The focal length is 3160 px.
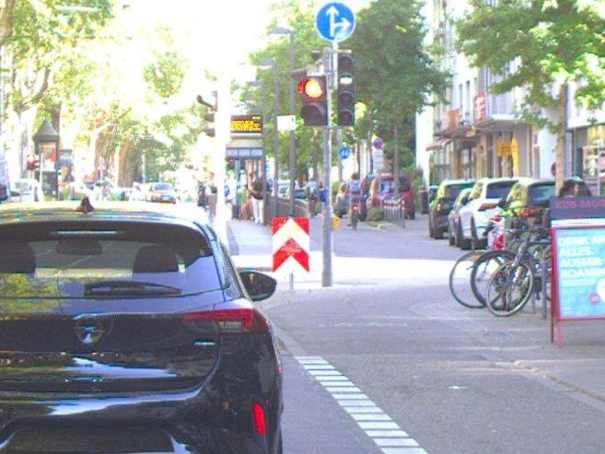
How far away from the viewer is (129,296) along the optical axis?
13.0m

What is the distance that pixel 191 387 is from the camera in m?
12.8

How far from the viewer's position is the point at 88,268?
13.1 metres

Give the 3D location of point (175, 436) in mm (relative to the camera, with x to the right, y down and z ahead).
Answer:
(-513, 842, 12770)

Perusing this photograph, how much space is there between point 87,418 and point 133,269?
712mm

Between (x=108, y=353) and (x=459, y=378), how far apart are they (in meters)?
12.5

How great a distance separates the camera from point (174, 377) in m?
12.9

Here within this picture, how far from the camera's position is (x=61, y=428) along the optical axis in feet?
41.8

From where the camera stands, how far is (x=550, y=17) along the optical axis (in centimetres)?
6111

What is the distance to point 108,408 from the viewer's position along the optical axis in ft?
42.0

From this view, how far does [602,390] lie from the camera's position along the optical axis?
24014 mm

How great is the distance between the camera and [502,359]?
90.6 ft

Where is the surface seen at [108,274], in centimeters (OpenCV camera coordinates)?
(-81, 20, 1315)

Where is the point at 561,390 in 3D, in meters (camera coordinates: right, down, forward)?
(1.95, 1.23, 23.95)

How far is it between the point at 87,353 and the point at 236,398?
64cm
